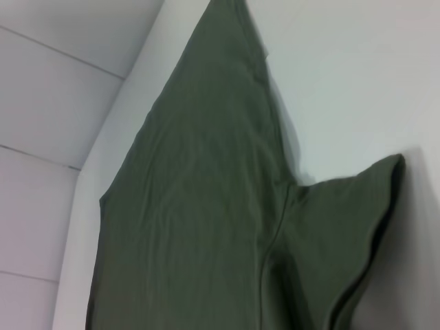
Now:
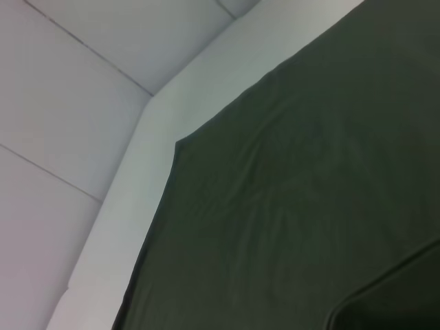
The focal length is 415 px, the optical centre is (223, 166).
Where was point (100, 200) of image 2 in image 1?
[56, 280]
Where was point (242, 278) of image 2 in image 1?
[152, 280]
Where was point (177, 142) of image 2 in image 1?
[100, 199]
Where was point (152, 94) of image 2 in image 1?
[79, 169]
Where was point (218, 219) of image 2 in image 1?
[134, 245]
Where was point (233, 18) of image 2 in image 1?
[123, 80]
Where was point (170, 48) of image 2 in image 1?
[79, 123]
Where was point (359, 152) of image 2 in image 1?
[202, 147]
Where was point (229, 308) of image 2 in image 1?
[148, 307]
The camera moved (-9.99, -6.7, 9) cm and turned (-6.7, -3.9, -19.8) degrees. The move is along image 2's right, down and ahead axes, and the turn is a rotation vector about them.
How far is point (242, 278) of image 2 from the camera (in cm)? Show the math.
In image 1: (152, 280)
Lens distortion: small
With the camera's turn undone = (152, 280) rotated by (6.7, 3.9, 19.8) degrees = (156, 204)
Disparity in x = 156 - 242 = -86 px
Pixels from centre = 156 - 223 = -67 px
Depth = (focal length * move right - pixels from centre * move ahead) / disparity = (415 * (-9.99) - (-67) * 9) / (-86) = (-4145.85 - (-603)) / (-86) = -3542.85 / (-86) = 41.2 cm
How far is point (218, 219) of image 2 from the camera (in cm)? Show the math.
In image 1: (134, 245)
Lens distortion: small
With the camera's turn undone = (134, 245) rotated by (6.7, 3.9, 19.8) degrees = (151, 167)
Disparity in x = 151 - 218 = -67 px
Pixels from centre = 151 - 223 = -72 px
Depth = (focal length * move right - pixels from centre * move ahead) / disparity = (415 * (-9.99) - (-72) * 9) / (-67) = (-4145.85 - (-648)) / (-67) = -3497.85 / (-67) = 52.2 cm
